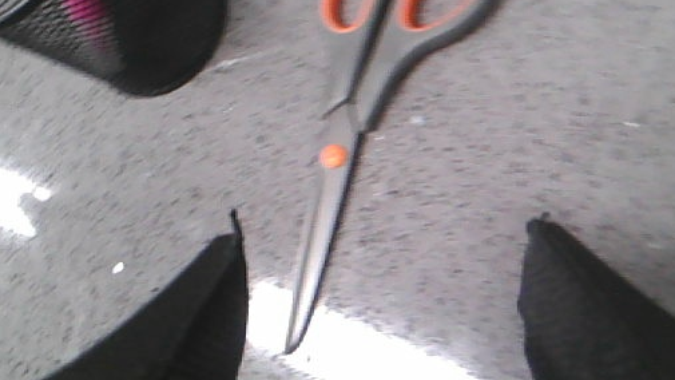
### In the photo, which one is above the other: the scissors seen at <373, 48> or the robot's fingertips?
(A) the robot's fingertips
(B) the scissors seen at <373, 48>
(B) the scissors seen at <373, 48>

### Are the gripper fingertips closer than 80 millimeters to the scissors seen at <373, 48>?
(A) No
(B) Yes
(A) No

